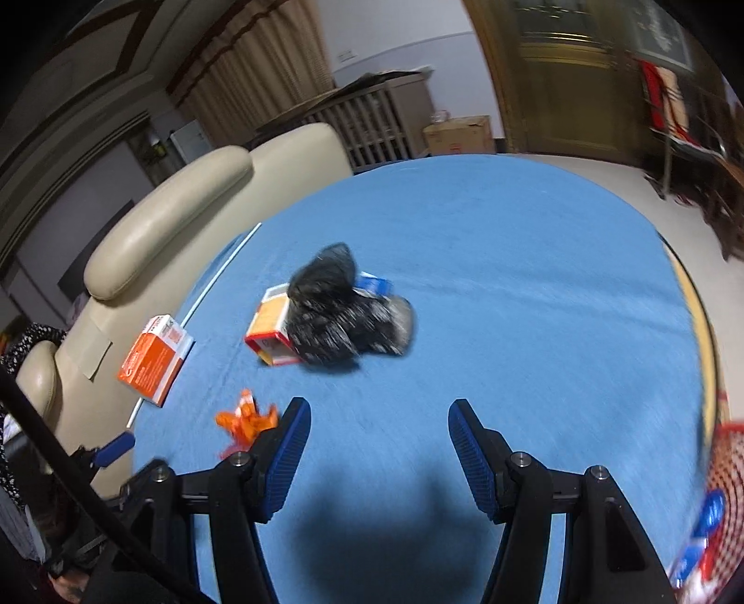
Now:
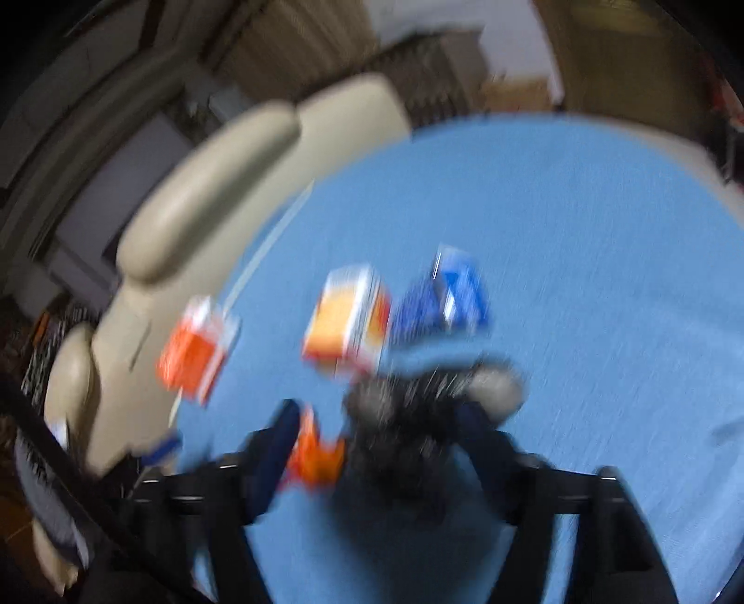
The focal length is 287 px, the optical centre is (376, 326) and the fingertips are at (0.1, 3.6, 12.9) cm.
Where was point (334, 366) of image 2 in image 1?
[271, 354]
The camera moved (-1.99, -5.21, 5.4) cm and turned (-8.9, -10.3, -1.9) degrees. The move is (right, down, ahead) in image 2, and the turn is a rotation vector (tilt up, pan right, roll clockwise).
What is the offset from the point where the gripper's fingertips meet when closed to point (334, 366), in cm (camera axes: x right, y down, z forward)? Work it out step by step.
Same point in image 1: (271, 354)
Lens distortion: small
With the camera's turn undone = (271, 354) rotated by (8.9, 10.3, 1.9) degrees = (327, 306)
Parallax in y = 306 - 366 = -60 px
Pixels from centre = 306 - 326 = -20 px
Depth = (focal length * move down - pixels from centre * move ahead) / parallax = (287 * (-5.21) - (-20) * 5.4) / (-60) = (-1495.27 - (-108)) / (-60) = -1387.27 / (-60) = 23.1 cm
Right of the camera = (x - centre x) * depth / focal length = (334 - 376) * 23.1 / 287 = -3.4 cm
Down from the camera = (y - centre y) * depth / focal length = (366 - 326) * 23.1 / 287 = 3.2 cm
Offset = (right, down, depth) - fingertips = (-3.4, 3.2, 23.1) - (0.1, 3.6, 12.9) = (-3.5, -0.4, 10.2) cm
Would the fingertips close on that exact spot? no
